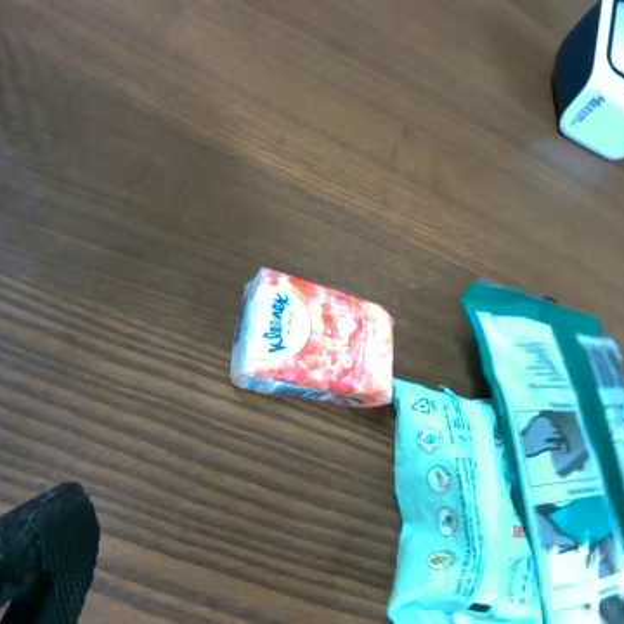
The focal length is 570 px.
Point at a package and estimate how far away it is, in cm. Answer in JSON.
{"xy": [578, 453], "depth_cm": 28.5}
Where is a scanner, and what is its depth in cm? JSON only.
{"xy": [614, 73], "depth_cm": 47.9}
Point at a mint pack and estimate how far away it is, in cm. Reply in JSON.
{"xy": [449, 503], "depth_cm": 25.2}
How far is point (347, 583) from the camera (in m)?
0.25
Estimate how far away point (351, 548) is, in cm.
25.5
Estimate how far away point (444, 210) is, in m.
0.39
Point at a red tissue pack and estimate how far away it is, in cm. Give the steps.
Position in the image: (314, 338)
Opposite edges: (239, 325), (394, 356)
Size in pixels = sqrt((394 - 239)^2 + (356 - 325)^2) = 158 px
True size: about 7.4 cm
Depth = focal length * true size / size in pixels = 570 * 7.4 / 158 = 26.7 cm
